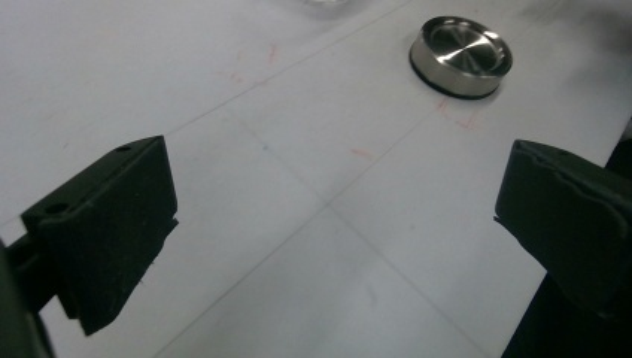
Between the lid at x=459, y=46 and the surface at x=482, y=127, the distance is 2.6 inches.
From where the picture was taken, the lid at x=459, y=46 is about 9.5 inches away.
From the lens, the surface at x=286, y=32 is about 9.8 inches away.
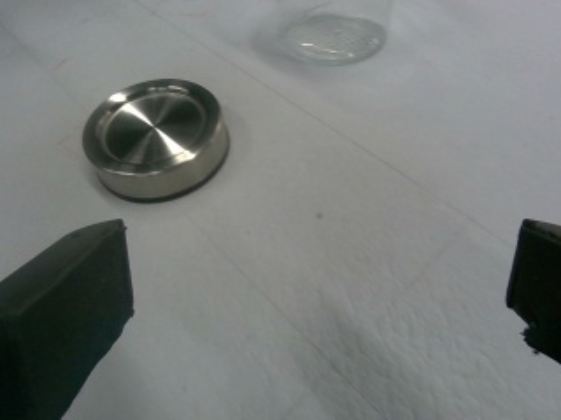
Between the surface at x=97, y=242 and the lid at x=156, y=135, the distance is 5.0 inches.
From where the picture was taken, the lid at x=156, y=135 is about 7.6 inches away.
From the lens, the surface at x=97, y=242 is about 3.0 inches away.
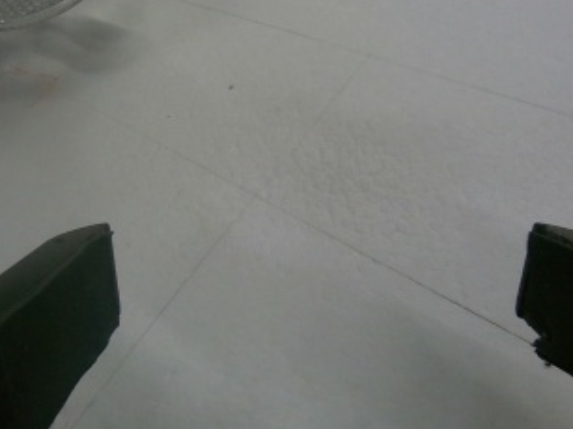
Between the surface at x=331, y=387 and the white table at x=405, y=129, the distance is 4.2 inches.
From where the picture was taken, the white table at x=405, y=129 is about 6.8 inches away.
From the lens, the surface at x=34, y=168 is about 7.8 inches away.
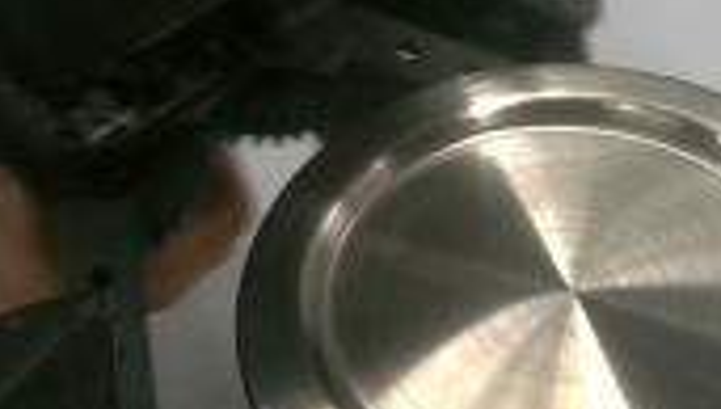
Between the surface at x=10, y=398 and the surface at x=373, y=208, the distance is 1.8 inches.
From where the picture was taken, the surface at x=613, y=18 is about 13.5 inches away.
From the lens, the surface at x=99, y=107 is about 5.2 inches away.
